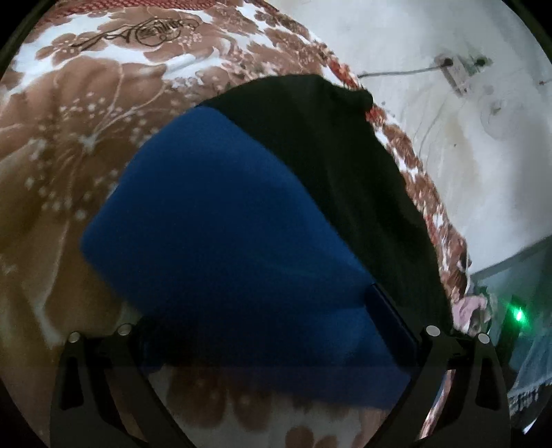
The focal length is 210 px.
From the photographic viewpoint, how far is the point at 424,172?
0.705 meters

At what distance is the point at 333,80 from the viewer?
49.1 centimetres

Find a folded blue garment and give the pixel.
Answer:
(221, 234)

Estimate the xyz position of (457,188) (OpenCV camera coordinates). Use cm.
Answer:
(83.6, -17.9, 72.0)

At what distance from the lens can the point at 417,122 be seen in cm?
63.6

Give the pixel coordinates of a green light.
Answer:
(518, 314)

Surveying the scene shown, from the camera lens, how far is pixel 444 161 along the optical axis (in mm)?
681

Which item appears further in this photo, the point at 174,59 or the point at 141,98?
the point at 174,59

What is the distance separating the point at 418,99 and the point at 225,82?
777 mm

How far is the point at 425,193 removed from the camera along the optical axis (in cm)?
70.2

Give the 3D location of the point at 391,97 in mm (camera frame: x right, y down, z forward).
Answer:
(426, -495, 618)

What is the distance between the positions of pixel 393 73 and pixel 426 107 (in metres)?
0.182

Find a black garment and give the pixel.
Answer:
(331, 162)

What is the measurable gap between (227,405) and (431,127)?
97.1 centimetres

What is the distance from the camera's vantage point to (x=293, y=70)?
34.9 centimetres

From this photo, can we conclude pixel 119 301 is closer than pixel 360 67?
Yes

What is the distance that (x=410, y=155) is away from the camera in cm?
68.1

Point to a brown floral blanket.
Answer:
[69, 155]

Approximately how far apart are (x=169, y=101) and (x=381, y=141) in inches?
25.64

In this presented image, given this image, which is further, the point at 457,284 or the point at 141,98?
the point at 457,284

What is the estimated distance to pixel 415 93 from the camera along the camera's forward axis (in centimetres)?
56.1
